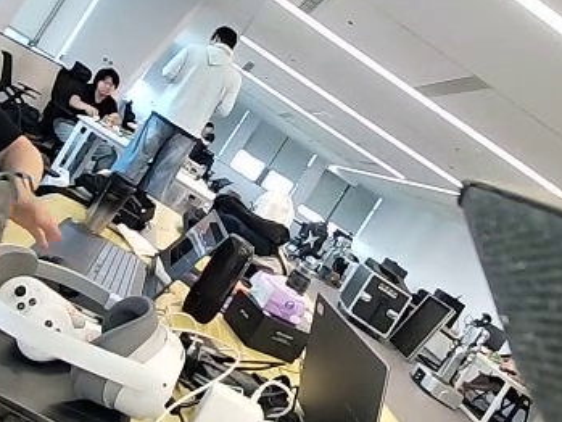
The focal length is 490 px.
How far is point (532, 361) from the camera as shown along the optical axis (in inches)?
2.91

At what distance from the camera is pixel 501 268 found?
8.0cm

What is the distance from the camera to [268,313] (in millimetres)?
1251

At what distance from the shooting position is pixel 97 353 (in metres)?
0.55

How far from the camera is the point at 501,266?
8.0cm

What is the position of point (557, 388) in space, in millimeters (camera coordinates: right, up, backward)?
(36, -23, -69)

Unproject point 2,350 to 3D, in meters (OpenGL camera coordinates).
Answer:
(-0.332, -0.166, -0.571)

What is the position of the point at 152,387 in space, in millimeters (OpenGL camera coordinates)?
(-149, -202, -567)

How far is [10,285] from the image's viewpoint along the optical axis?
612 mm

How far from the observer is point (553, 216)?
0.225 ft

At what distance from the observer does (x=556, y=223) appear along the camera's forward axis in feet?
0.22

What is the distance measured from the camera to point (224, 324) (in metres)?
1.29

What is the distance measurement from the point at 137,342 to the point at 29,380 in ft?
0.41

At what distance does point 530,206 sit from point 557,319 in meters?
0.01
